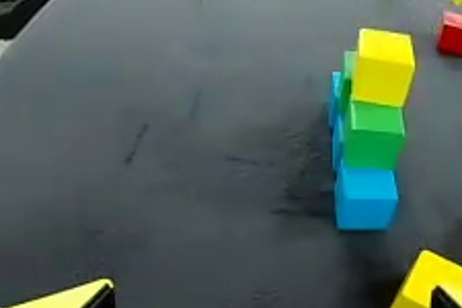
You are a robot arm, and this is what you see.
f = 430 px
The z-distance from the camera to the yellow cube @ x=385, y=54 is 22.3 cm.
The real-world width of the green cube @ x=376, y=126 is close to 3.3 cm.
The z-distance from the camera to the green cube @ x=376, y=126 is 22.4 cm.
